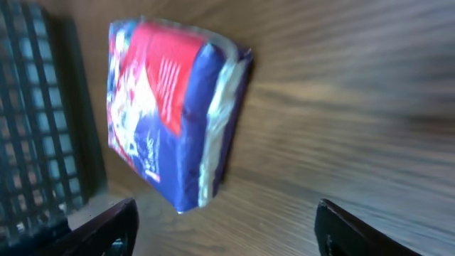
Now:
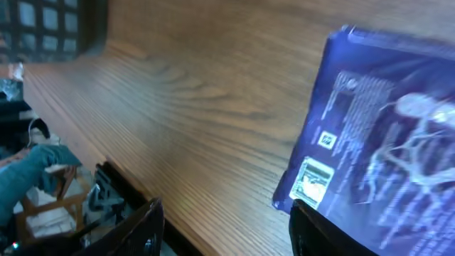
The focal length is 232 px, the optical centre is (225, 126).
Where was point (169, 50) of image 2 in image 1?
[146, 191]
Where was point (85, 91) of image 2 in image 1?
hidden
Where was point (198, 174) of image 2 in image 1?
out of view
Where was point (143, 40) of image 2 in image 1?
[128, 182]
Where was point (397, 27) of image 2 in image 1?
[284, 178]
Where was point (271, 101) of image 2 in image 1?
[223, 238]
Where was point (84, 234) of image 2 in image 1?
out of view
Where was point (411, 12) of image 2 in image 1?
[289, 166]
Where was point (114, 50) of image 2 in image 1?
[113, 189]
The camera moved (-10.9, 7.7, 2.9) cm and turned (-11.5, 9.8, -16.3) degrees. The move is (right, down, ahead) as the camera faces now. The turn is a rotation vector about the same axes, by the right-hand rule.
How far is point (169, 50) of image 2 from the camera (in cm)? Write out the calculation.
Same point in image 1: (146, 191)
Lens distortion: small
With the camera's turn undone = (146, 191) rotated by (11.5, -9.8, 16.3) degrees = (92, 115)
Shift in x = 92 − 169 = -77 px
Pixels from centre = 92 − 225 = -133 px
Depth = (focal length × move right − pixels from centre × move ahead) ÷ shift = (232 × (-10.9) − (-133) × 2.9) ÷ (-77) = (-2528.8 − (-385.7)) ÷ (-77) = -2143.1 ÷ (-77) = 27.8 cm
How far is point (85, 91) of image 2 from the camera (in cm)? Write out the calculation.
Same point in image 1: hidden, so can't triangulate
Depth ≈ 40.8 cm
